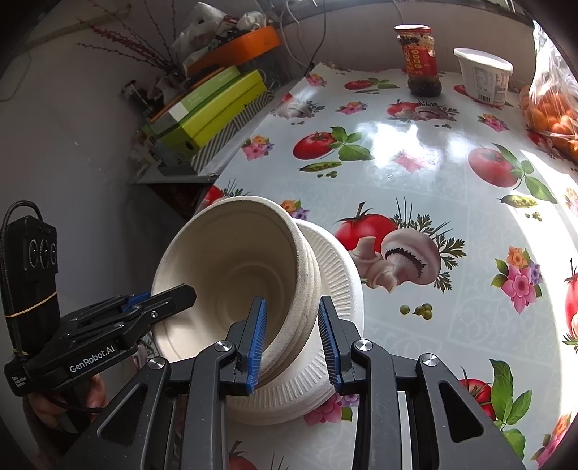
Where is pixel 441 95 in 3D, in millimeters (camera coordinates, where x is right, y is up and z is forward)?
(274, 269, 257)

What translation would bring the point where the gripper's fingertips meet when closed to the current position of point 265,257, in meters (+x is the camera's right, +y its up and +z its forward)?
(-0.019, 0.028, 0.043)

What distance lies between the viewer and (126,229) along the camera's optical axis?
84.9 centimetres

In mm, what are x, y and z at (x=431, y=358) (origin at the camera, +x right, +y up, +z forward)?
(54, -42, 63)

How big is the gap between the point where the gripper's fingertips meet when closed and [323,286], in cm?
4.8

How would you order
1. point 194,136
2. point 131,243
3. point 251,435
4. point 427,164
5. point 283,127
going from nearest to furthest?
point 251,435, point 427,164, point 283,127, point 194,136, point 131,243

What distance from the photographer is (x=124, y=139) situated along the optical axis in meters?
0.71

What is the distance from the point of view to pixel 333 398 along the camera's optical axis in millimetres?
132

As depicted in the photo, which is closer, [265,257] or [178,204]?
[265,257]

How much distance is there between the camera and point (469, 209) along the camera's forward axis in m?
0.15

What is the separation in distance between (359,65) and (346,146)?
0.40 m

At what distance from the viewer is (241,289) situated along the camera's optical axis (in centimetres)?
17.8

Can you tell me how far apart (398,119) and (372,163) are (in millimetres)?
115

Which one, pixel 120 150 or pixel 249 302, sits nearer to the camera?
pixel 249 302

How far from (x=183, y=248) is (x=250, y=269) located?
0.196ft

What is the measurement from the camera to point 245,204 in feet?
0.52

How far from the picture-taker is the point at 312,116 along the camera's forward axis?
358 millimetres

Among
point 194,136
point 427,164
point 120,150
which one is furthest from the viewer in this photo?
point 120,150

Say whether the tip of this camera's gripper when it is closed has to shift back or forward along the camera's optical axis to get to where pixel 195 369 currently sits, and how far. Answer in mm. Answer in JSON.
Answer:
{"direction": "back", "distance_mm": 66}

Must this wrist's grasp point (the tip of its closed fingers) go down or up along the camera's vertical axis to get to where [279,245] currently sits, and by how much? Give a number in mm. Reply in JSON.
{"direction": "up", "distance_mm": 37}

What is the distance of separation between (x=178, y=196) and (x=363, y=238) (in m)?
0.96

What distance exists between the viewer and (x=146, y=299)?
13.0cm

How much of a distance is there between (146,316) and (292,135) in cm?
33.7

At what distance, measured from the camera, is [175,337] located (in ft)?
0.45

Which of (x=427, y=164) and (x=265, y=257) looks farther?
(x=427, y=164)

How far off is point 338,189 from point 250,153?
0.19m

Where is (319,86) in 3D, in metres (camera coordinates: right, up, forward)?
(0.069, 0.362, 0.407)
